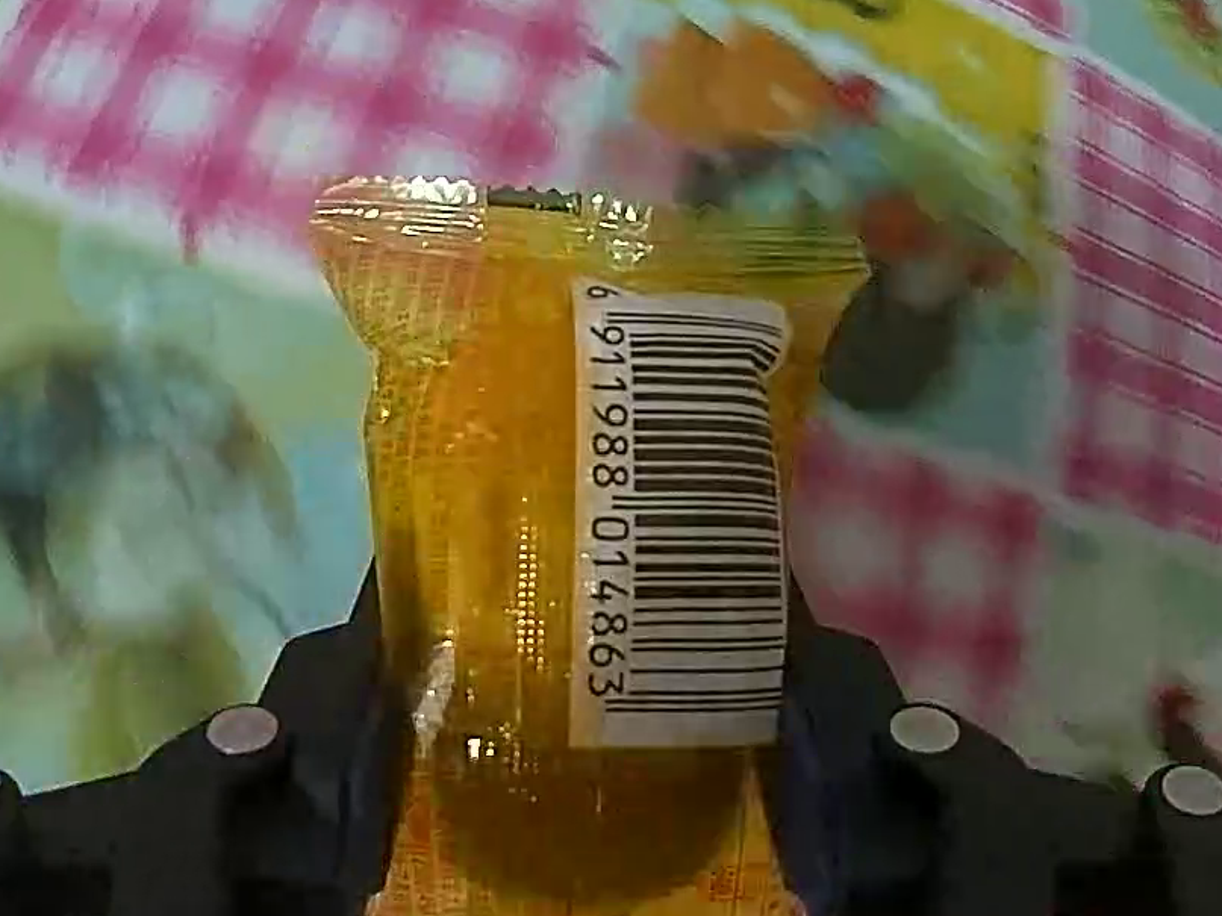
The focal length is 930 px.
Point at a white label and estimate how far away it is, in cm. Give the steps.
Pixel: (680, 533)
Edge pixels: (678, 746), (680, 296)
Apparent size = sqrt((680 - 678)^2 + (746 - 296)^2) = 450 px
Actual size ≈ 4.7 cm
Distance = focal length * actual size / apparent size = 930 * 4.7 / 450 = 9.7 cm
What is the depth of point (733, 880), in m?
0.087
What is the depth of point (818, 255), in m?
0.110
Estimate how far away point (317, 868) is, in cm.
6.5
